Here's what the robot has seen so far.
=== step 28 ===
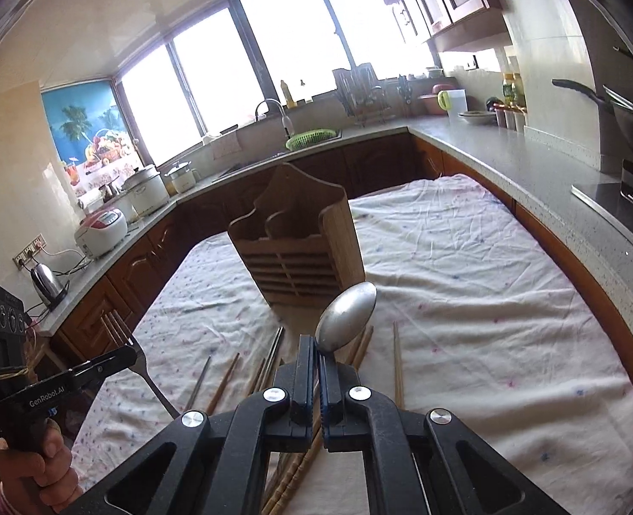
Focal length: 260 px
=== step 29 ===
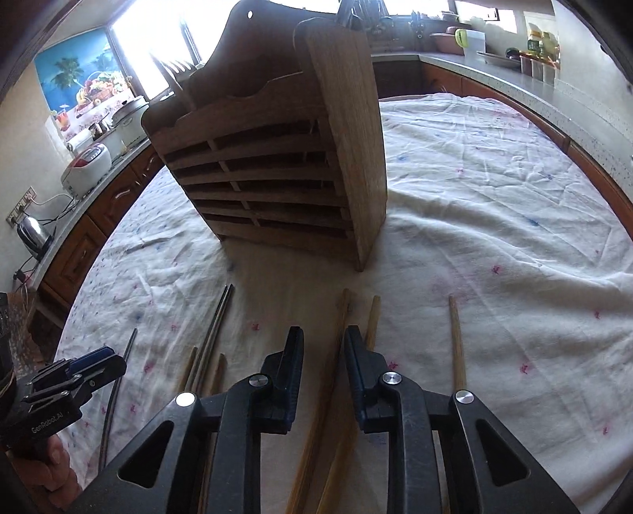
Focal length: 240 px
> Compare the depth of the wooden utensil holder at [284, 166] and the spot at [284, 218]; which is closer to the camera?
The wooden utensil holder at [284, 166].
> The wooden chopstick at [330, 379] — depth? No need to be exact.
About 11 cm.
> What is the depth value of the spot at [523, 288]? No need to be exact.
About 10 cm.
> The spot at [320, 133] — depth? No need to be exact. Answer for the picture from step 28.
About 125 cm.
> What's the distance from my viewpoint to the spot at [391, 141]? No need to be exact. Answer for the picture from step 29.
About 23 cm.
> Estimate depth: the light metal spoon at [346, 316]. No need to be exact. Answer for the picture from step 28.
About 10 cm.
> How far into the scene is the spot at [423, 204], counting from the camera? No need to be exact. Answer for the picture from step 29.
About 16 cm.
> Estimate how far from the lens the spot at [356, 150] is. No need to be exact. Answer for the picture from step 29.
About 10 cm.
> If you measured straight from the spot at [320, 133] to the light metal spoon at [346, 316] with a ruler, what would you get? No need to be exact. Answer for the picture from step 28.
About 133 cm.
